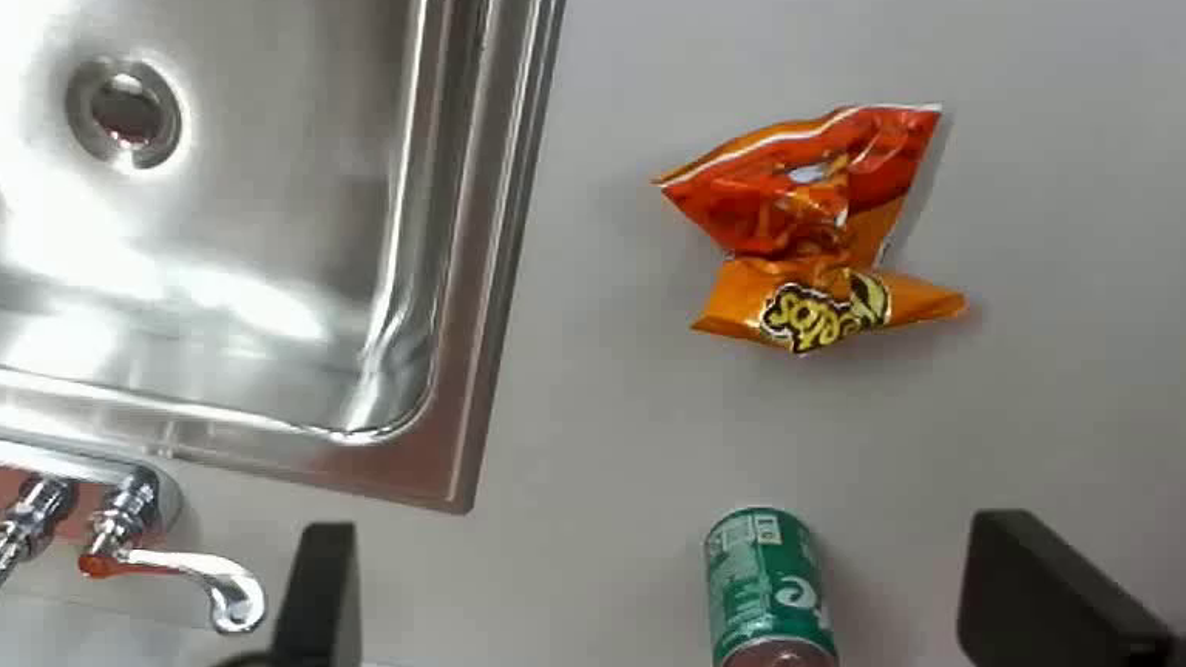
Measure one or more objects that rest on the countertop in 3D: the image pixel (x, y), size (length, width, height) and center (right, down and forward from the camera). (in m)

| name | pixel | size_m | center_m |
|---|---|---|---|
| orange chip bag | [806, 212] | [0.112, 0.089, 0.065] | [0.091, -0.043, 0.500] |

